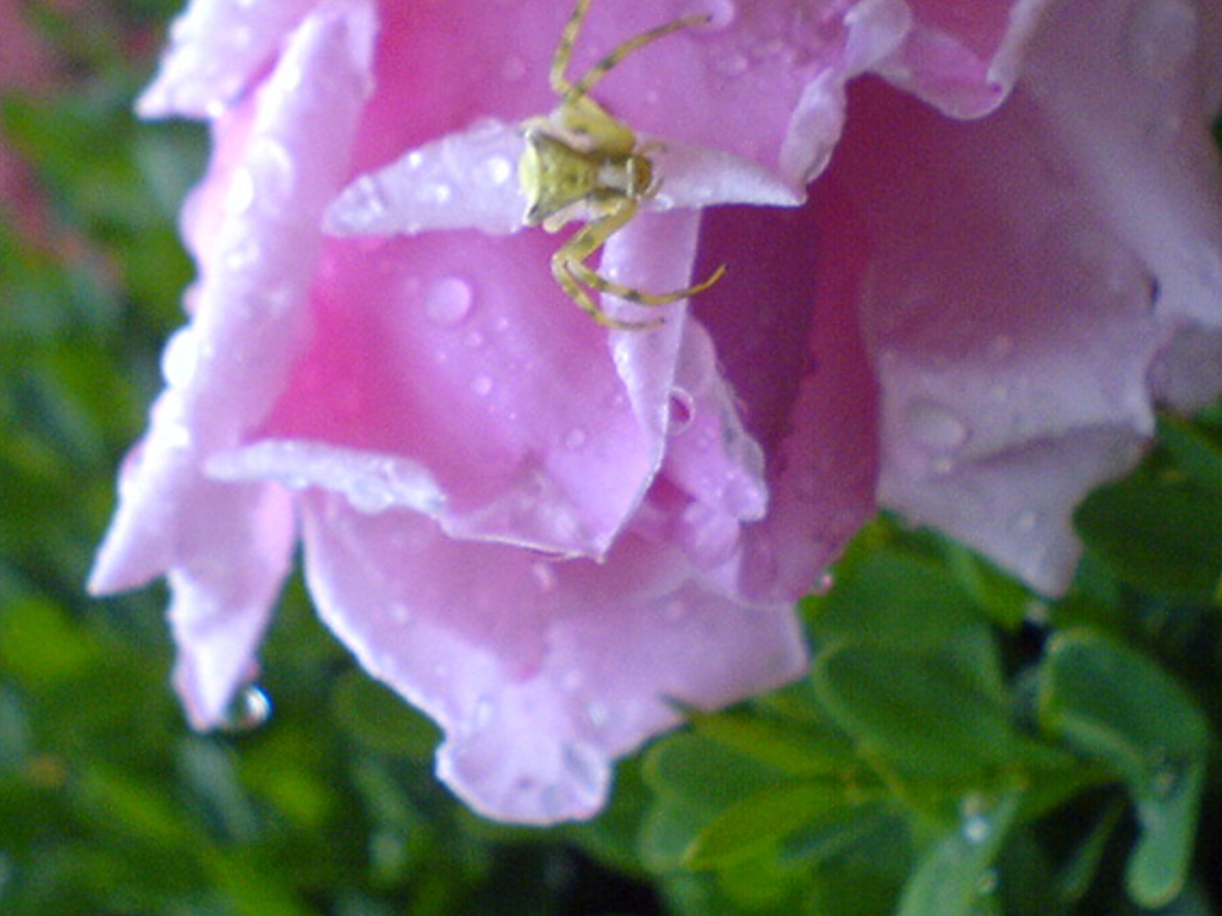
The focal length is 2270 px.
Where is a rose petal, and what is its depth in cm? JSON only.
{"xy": [242, 287], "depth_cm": 13.1}
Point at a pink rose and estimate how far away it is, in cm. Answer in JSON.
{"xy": [783, 147], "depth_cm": 12.6}
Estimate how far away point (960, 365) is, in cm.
14.5
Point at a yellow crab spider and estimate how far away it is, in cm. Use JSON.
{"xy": [593, 167], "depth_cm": 12.4}
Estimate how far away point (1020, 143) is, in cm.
14.0
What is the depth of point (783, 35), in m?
0.13
